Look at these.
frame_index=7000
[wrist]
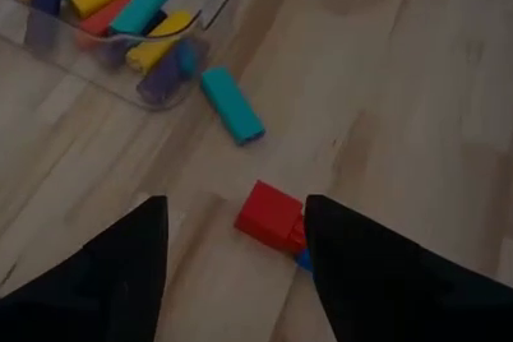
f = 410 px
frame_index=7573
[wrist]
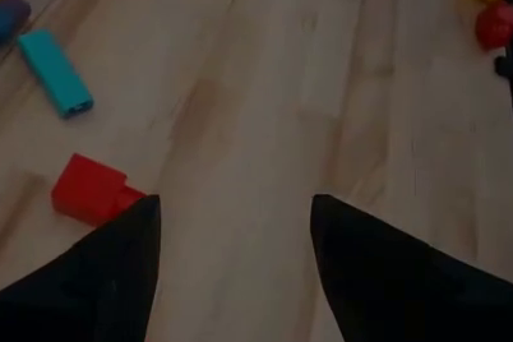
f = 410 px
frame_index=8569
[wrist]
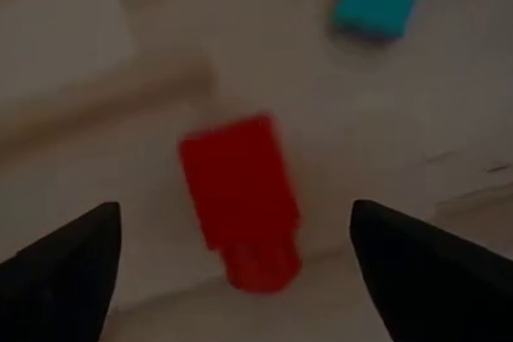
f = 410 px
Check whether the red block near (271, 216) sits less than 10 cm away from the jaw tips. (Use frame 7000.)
nope
